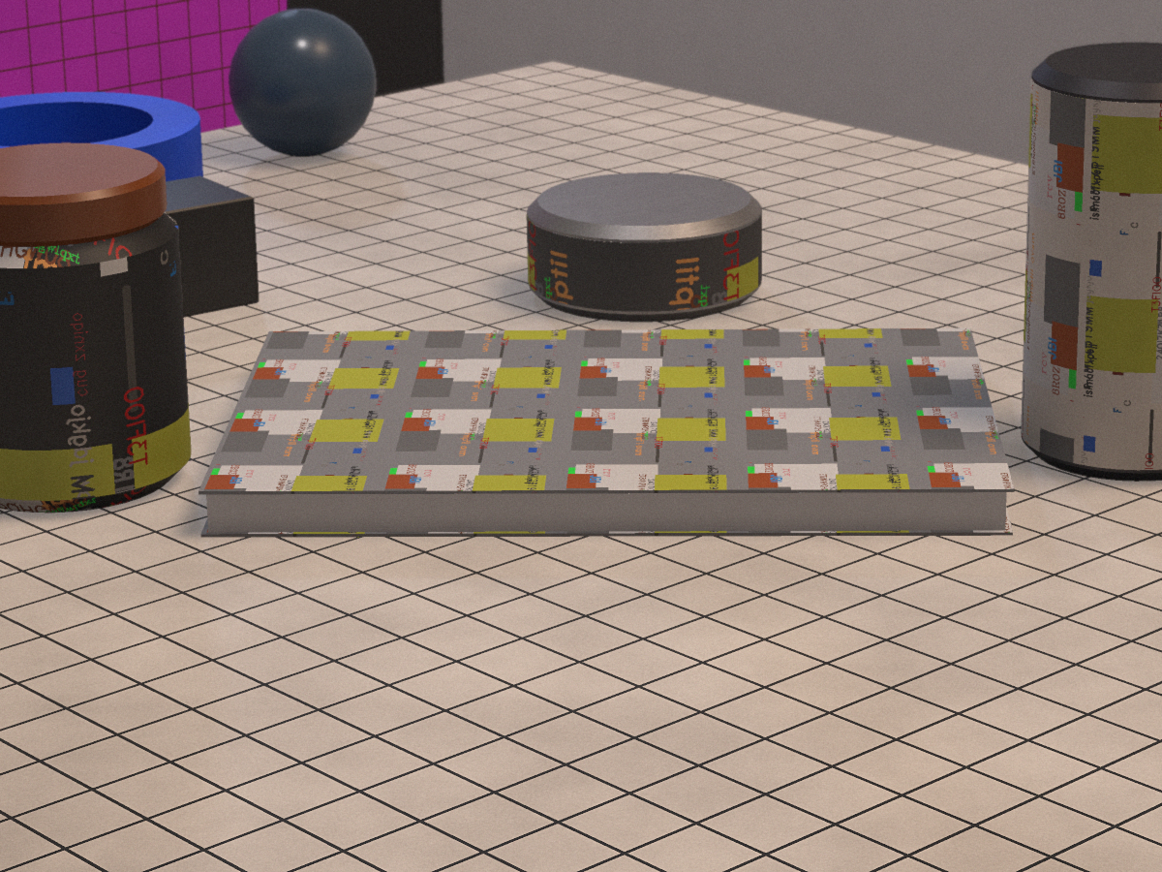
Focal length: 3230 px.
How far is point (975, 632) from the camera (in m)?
0.86
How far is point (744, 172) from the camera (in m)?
1.34
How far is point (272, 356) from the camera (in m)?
1.06
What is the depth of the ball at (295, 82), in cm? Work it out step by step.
True size ≈ 6.1 cm
Edge pixels: (229, 82), (375, 82)
Apparent size = 375 - 229 = 146 px
Depth = focal length * true size / apparent size = 3230 * 6.1 / 146 = 135.0 cm
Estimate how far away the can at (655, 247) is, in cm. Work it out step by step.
True size ≈ 8.4 cm
Edge pixels: (527, 247), (761, 247)
Apparent size = 761 - 527 = 234 px
Depth = focal length * true size / apparent size = 3230 * 8.4 / 234 = 115.9 cm
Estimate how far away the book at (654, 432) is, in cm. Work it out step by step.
True size ≈ 23.5 cm
Edge pixels: (223, 434), (997, 431)
Apparent size = sqrt((997 - 223)^2 + (434 - 431)^2) = 774 px
Depth = focal length * true size / apparent size = 3230 * 23.5 / 774 = 98.1 cm
